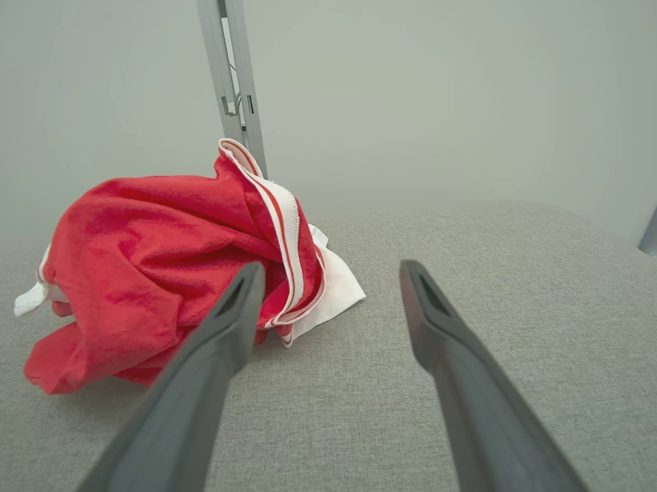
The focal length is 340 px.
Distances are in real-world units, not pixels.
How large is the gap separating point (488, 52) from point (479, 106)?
9.8cm

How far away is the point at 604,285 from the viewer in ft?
1.07

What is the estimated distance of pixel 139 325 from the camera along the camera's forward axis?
18.6cm

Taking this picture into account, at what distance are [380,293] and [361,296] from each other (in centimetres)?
2.1

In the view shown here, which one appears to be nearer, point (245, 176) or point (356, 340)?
point (245, 176)

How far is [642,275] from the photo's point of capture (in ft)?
1.12

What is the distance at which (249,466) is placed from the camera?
0.648 ft

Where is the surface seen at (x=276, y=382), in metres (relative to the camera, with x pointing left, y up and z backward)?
(0.037, -0.098, -0.241)

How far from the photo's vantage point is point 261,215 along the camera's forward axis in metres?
0.24

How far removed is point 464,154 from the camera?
0.75 m

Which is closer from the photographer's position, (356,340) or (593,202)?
(356,340)

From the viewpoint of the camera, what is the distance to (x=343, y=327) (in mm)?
282

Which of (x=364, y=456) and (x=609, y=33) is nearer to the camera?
(x=364, y=456)

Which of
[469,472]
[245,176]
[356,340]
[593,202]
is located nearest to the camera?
[469,472]

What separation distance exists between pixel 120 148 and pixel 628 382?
88.7cm

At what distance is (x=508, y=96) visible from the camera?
2.266 ft

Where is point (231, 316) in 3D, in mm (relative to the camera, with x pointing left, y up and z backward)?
(24, -18, -85)

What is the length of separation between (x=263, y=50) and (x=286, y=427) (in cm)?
65.9

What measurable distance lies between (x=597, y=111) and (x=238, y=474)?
0.90 meters

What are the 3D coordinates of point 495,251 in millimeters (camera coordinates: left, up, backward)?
(-185, -6, -377)

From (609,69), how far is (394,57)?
17.04 inches

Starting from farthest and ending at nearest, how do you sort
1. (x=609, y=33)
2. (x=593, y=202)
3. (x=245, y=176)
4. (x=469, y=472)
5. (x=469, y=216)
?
(x=593, y=202) > (x=609, y=33) > (x=469, y=216) > (x=245, y=176) > (x=469, y=472)

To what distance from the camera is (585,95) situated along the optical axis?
0.69 m
